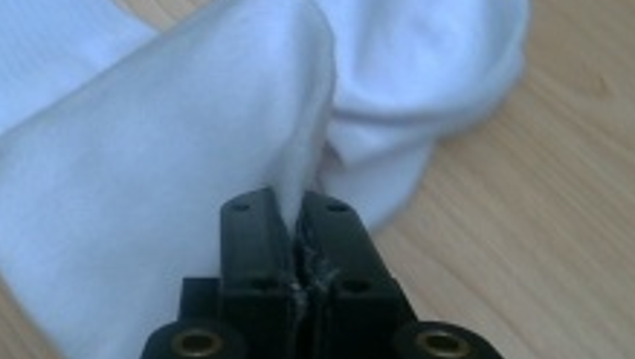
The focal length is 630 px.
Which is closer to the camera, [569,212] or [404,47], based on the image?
[404,47]

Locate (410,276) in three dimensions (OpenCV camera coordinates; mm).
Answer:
(27, 30, 199)

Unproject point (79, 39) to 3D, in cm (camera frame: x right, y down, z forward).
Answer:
(-8.0, -4.7, 20.4)

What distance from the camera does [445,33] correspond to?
20.2 cm

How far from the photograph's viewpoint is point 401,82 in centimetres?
19.6

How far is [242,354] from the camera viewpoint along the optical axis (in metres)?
0.07

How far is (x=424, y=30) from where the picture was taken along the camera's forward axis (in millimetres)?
202

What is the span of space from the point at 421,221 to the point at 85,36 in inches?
4.97

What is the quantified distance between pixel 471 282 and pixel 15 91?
0.15 meters

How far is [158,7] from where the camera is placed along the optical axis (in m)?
0.22

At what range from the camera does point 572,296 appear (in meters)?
0.21

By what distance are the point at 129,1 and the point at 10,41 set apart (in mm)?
43

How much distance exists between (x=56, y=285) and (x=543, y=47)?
196mm

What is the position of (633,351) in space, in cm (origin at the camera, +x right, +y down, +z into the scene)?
(9.6, 5.3, 20.7)

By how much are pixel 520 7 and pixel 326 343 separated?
15.4 centimetres

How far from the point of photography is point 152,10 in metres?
0.22

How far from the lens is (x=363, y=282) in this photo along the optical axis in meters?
0.08

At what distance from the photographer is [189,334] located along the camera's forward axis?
72 millimetres

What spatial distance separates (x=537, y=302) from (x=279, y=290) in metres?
0.15
